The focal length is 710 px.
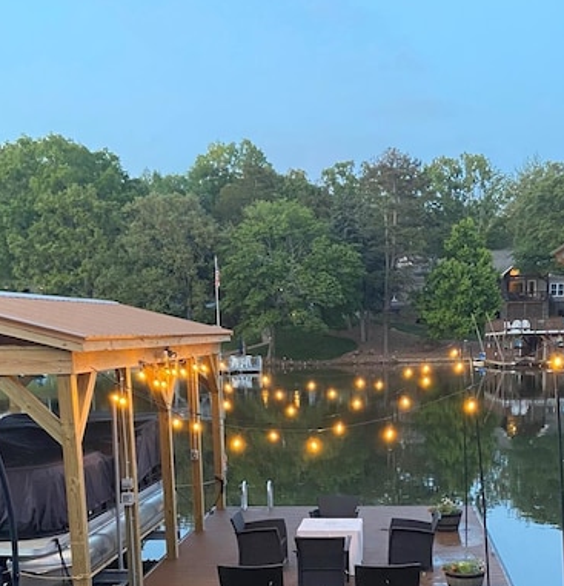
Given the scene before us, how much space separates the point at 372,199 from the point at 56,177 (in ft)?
64.2

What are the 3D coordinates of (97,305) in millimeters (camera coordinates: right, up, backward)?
(-2962, -221, -11774)

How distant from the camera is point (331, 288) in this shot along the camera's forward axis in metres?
39.0

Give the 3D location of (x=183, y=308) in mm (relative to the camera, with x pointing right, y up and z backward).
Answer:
(-5226, -881, -38717)

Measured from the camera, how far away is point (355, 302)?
138 feet

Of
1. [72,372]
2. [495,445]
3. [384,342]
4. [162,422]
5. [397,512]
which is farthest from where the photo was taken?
[384,342]

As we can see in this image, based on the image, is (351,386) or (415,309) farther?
(415,309)

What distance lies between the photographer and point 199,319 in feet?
129

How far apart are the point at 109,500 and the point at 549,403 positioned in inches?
967

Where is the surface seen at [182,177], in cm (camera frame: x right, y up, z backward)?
(-845, 970, -6314)

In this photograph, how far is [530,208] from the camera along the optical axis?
4814 cm

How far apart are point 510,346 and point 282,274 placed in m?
15.3

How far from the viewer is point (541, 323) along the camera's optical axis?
45.3 metres

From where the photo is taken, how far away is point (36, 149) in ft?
166

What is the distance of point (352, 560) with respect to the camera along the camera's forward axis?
821 centimetres

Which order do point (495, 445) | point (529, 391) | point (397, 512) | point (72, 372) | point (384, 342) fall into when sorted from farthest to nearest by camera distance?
1. point (384, 342)
2. point (529, 391)
3. point (495, 445)
4. point (397, 512)
5. point (72, 372)

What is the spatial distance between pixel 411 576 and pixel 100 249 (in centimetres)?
3549

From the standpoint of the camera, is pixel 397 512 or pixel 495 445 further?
pixel 495 445

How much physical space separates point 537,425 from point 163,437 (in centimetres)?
1873

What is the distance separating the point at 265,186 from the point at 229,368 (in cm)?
1651

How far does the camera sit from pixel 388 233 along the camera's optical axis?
144ft

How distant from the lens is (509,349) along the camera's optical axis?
42953 millimetres
